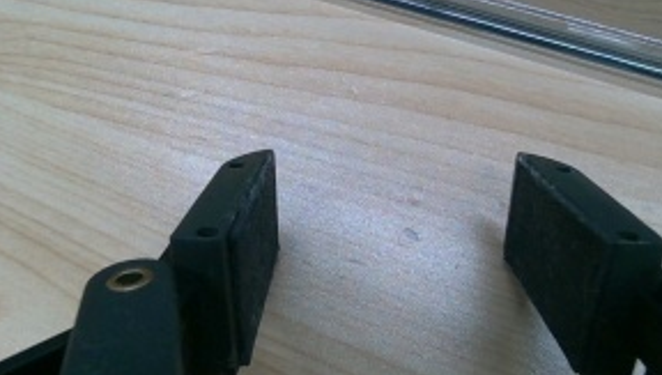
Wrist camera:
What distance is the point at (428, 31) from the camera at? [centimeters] About 13.6 cm.
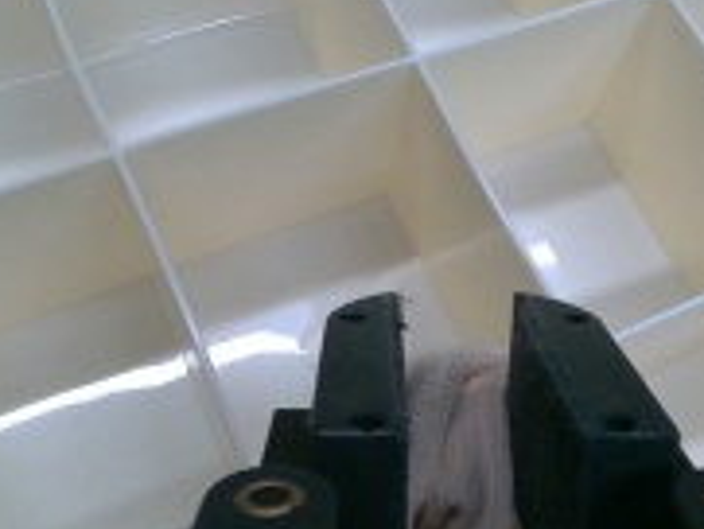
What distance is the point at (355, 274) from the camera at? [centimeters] About 18.9 cm.
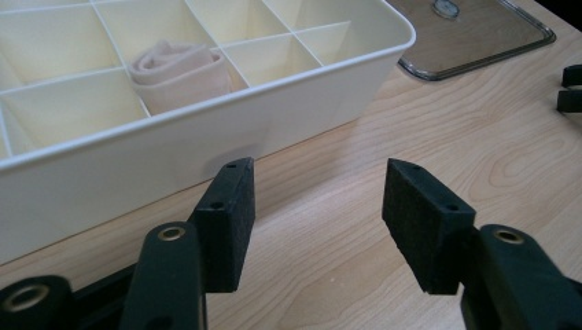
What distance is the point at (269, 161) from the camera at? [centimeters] About 21.0 cm.
